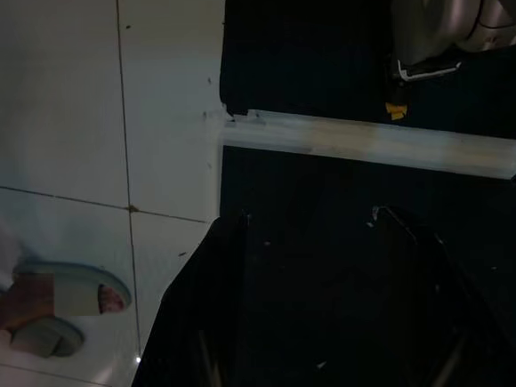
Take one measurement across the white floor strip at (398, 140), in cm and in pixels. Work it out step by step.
Actual size ≈ 7.0 cm
Edge pixels: (395, 165), (400, 126)
Apparent size = √((400 - 395)² + (165 - 126)²) = 39 px
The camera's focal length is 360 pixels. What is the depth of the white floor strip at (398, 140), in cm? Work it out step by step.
Depth = focal length × actual size / apparent size = 360 × 7.0 / 39 = 64.6 cm
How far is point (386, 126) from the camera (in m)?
0.615
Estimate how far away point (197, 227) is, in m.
0.757
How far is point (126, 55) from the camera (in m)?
0.640
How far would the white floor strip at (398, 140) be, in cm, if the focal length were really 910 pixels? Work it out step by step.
Depth = focal length × actual size / apparent size = 910 × 7.0 / 39 = 163.3 cm
